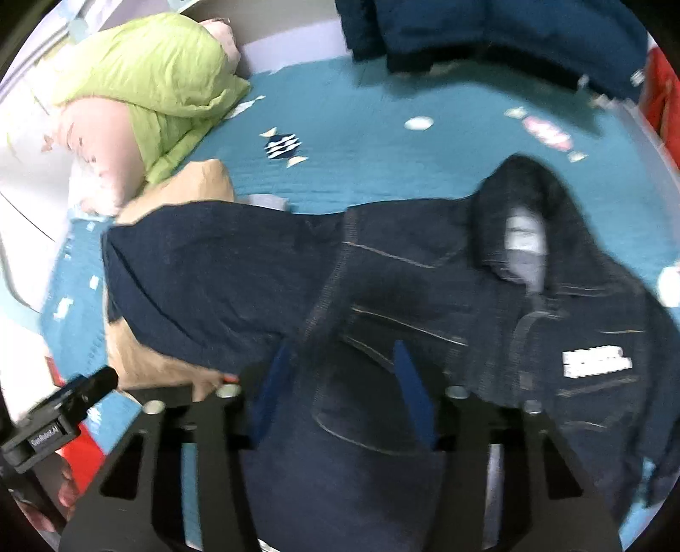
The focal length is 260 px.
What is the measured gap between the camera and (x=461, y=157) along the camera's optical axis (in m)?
0.35

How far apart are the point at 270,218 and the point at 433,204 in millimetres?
205

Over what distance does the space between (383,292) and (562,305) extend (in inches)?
8.43

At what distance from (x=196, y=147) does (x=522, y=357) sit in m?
0.81

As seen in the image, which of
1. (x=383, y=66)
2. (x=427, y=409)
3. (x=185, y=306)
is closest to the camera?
(x=427, y=409)

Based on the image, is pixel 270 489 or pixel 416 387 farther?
pixel 270 489

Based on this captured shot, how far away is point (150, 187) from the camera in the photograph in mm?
529

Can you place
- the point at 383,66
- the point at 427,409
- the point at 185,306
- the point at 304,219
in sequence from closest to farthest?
the point at 427,409, the point at 185,306, the point at 304,219, the point at 383,66

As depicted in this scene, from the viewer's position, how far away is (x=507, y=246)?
261 millimetres

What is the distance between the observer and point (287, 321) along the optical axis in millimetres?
265

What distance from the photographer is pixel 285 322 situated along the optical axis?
0.26 m

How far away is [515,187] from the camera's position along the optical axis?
0.857 ft

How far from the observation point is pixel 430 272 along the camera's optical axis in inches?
11.12

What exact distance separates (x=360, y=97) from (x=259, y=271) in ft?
1.50

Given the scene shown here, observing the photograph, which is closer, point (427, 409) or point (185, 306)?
point (427, 409)

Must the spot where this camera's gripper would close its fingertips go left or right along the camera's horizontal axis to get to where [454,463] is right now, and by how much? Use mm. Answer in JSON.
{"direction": "right", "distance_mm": 27}

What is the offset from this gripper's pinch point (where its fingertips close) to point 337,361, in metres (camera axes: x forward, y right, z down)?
(0.133, -0.004, 0.049)

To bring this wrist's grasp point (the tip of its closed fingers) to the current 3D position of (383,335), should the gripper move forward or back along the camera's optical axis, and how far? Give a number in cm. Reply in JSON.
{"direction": "forward", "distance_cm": 13.4}

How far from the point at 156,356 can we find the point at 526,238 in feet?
1.45

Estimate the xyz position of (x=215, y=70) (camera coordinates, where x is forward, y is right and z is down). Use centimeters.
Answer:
(44.5, -30.7, -51.7)

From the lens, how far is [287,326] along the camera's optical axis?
26.4 centimetres

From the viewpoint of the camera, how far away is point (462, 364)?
0.769 feet

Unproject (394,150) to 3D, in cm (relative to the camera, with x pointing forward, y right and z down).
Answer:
(38.3, 8.8, -20.6)

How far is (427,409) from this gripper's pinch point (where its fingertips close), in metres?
0.06

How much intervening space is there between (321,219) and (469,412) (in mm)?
295

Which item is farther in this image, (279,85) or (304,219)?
(279,85)

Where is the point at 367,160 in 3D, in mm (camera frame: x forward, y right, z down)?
(386, 45, -186)
